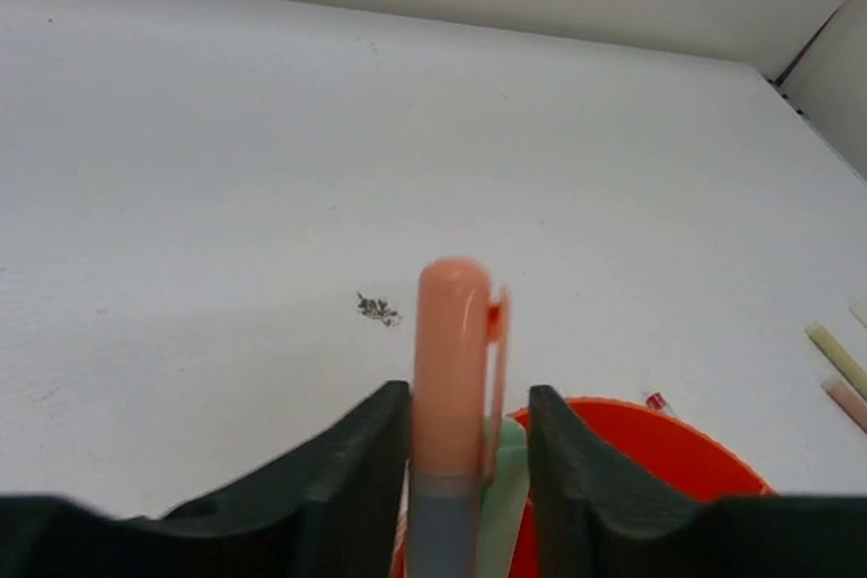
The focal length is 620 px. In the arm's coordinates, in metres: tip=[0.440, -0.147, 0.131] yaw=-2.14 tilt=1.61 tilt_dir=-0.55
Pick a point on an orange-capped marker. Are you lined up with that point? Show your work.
Orange-capped marker: pixel (451, 365)
Where the gripper would land, going straight down: (354, 553)
Offset right in the image ≈ -0.013 m (measured parallel to the ground, though from here the point appears right of the landing spot)
Offset up in the image ≈ -0.012 m (measured parallel to the ground, though from here the point appears above the landing spot)
Image right, in the arm's axes = (cos(yaw), sin(yaw)) = (cos(-2.14), sin(-2.14)) = (-0.539, -0.842)
Image up, in the arm's axes = (-sin(yaw), cos(yaw)) = (0.842, -0.539)
Move = offset right × image right + offset up × image up = -0.013 × (-0.539, -0.842) + (-0.012) × (0.842, -0.539) = (-0.003, 0.017) m
New position = tip + move = (0.440, -0.147) + (-0.003, 0.017) = (0.437, -0.130) m
Length of the move = √((-0.003)² + 0.017²) = 0.017 m
Lined up (within 0.02 m)? 0.017 < 0.02, so yes
